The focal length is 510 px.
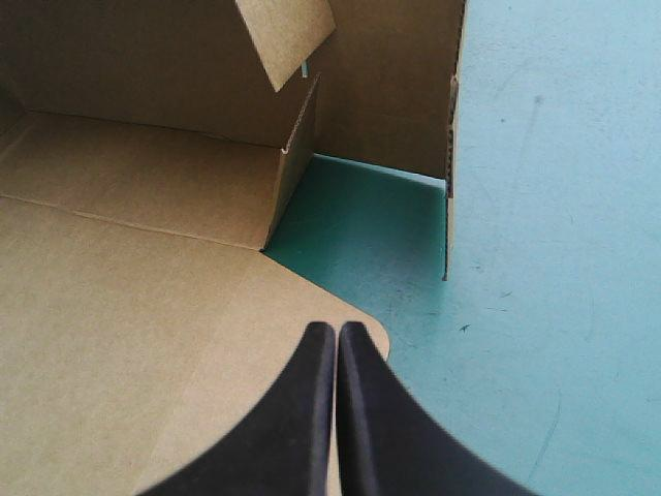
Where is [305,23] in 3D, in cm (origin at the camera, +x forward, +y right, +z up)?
(26.0, -1.2, 10.2)

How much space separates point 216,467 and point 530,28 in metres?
0.495

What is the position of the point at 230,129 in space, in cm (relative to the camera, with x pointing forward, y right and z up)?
(38.0, -7.3, 7.0)

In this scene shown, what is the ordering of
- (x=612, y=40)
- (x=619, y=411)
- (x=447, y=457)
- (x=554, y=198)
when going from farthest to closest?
(x=612, y=40), (x=554, y=198), (x=619, y=411), (x=447, y=457)

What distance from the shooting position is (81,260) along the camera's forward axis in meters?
0.330

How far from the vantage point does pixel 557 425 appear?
0.807 feet

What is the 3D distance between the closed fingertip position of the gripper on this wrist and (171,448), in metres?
0.168

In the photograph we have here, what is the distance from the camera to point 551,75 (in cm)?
42.0

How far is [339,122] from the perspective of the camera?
34.3 centimetres

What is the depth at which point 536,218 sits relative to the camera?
0.327m

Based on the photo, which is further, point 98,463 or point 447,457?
point 98,463

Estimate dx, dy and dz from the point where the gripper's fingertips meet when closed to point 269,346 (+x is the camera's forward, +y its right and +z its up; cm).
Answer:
(15.9, -3.4, -3.5)

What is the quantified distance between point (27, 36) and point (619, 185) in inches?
16.30

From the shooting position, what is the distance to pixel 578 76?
41.6 cm

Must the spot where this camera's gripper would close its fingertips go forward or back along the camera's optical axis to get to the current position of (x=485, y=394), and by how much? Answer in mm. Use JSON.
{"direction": "forward", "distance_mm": 136}

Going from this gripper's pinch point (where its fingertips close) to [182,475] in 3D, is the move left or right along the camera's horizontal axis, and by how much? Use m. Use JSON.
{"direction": "left", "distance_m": 0.019}

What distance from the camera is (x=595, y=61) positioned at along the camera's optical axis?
427mm

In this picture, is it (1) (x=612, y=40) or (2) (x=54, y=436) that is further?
(1) (x=612, y=40)

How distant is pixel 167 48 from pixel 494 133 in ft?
0.778

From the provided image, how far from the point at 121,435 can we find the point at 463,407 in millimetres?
171

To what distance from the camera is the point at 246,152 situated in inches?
15.15

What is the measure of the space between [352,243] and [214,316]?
97 mm

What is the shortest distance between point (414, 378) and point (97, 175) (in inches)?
10.62

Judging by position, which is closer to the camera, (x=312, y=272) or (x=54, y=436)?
(x=54, y=436)

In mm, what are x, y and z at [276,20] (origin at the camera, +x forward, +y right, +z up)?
(240, -25, 95)

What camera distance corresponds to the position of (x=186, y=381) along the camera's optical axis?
27.2cm

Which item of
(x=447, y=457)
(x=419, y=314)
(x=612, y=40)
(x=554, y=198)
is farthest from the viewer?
(x=612, y=40)
